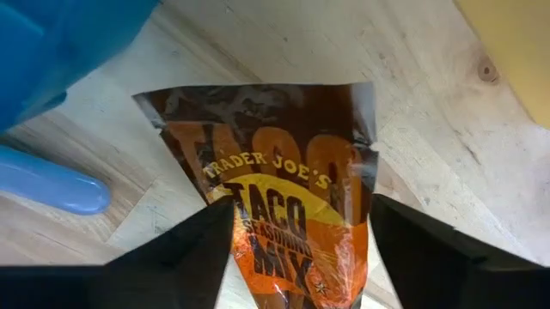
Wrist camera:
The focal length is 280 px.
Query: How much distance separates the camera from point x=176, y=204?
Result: 12.3 cm
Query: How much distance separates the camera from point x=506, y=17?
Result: 10.7 cm
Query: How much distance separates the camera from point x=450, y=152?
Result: 13.7 cm
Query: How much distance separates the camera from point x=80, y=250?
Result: 12.4 cm
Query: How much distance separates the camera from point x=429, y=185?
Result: 14.4 cm
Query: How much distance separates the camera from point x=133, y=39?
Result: 9.5 cm
